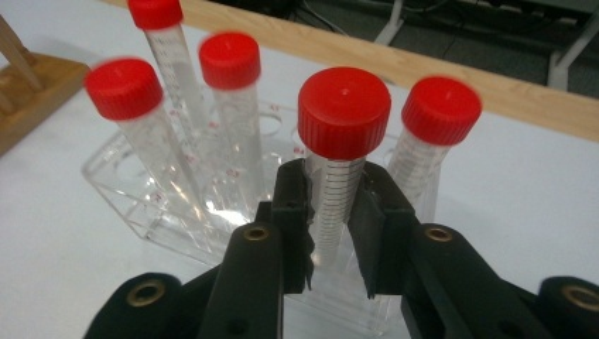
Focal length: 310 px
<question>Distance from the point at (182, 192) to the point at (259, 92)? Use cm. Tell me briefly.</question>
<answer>The distance is about 17.2 cm.</answer>
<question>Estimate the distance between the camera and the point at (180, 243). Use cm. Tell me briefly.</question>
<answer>Maybe 19.2 cm.</answer>
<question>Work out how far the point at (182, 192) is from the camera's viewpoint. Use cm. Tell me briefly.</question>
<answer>Close to 13.7 cm.</answer>
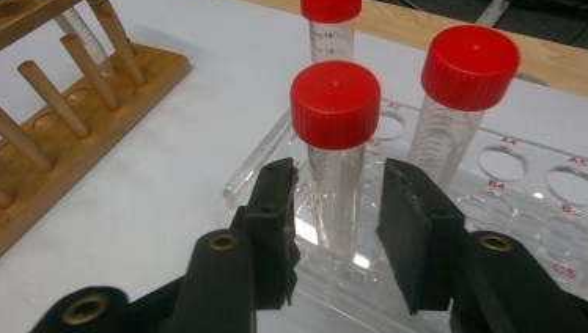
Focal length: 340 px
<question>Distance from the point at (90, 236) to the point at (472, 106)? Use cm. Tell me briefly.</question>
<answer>The distance is about 21.7 cm.</answer>
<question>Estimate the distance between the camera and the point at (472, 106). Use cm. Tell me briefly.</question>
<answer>Maybe 8.1 cm.</answer>
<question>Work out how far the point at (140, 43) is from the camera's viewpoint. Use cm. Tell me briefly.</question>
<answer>Close to 34.1 cm.</answer>
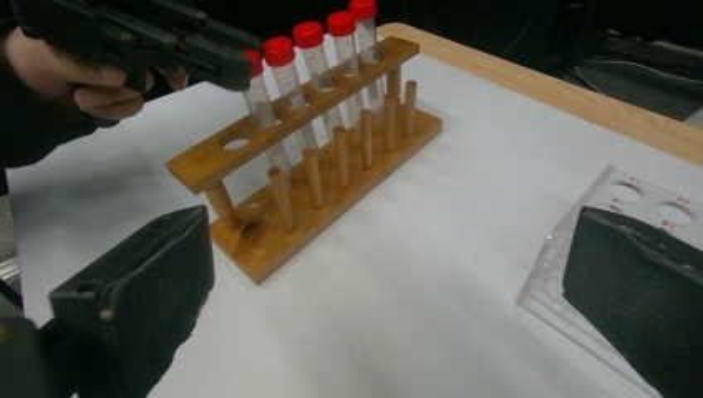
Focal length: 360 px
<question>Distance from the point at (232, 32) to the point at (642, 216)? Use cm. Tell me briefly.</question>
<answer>The distance is about 26.8 cm.</answer>
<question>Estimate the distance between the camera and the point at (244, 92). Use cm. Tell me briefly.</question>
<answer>Maybe 23.8 cm.</answer>
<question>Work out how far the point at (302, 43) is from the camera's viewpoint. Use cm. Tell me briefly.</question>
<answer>Close to 25.6 cm.</answer>
